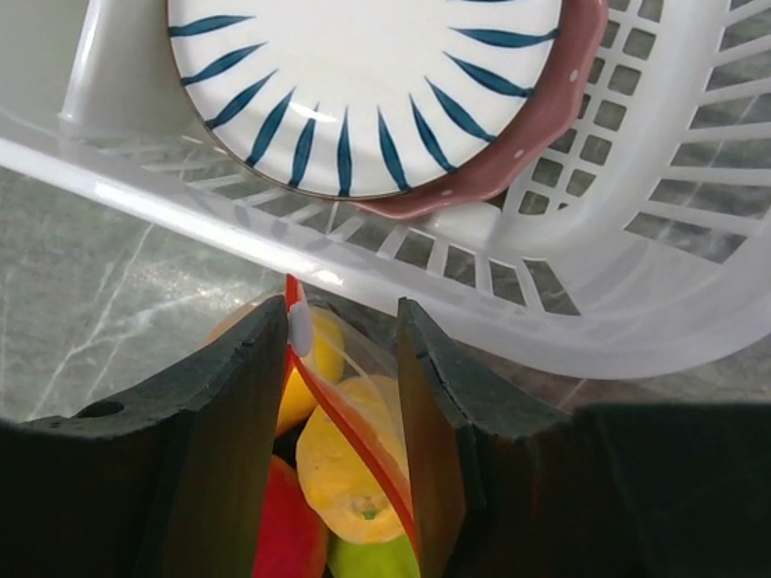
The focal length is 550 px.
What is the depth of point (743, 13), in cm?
27.6
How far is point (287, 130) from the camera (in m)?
0.291
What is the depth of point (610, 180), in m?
0.326
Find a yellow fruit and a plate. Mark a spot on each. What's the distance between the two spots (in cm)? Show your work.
Yellow fruit: at (340, 487), depth ≈ 21.1 cm
Plate: at (358, 50), depth ≈ 28.3 cm
Difference in the image plane ≈ 19.5 cm
Depth difference = 28.3 - 21.1 = 7.2 cm
Total distance = √(difference in the image plane² + depth difference²) = √(19.5² + 7.2²) = 20.8 cm
